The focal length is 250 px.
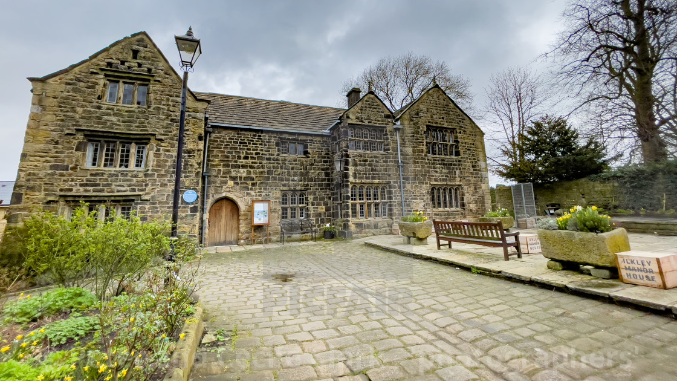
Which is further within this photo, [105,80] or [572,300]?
[105,80]

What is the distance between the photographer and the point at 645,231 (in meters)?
9.35

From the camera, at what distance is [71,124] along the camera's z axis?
9.46 metres

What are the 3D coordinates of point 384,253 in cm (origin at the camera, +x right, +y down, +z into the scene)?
(158, 219, 884)

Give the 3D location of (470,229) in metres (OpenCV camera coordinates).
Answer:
(3.77, 1.11, 7.26)

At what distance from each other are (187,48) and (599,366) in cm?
843

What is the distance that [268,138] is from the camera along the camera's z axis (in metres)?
13.3

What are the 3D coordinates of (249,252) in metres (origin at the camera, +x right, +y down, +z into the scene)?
(-3.47, 2.43, 9.99)

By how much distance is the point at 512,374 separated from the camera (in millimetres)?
2336

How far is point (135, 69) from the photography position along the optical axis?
34.6 ft

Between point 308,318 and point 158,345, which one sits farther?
point 308,318

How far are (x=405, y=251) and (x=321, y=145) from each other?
834 cm

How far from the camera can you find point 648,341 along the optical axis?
8.86 feet

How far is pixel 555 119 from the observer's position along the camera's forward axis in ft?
54.5

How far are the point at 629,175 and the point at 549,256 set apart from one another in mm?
12803

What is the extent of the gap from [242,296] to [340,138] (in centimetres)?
1040

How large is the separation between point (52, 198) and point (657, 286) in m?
15.7

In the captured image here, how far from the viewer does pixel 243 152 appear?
12.7 m

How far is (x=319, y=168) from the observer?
46.9ft

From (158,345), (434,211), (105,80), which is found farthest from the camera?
(434,211)

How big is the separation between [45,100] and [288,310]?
1228cm

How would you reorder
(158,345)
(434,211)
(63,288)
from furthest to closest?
(434,211)
(63,288)
(158,345)

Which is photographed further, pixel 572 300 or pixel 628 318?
pixel 572 300
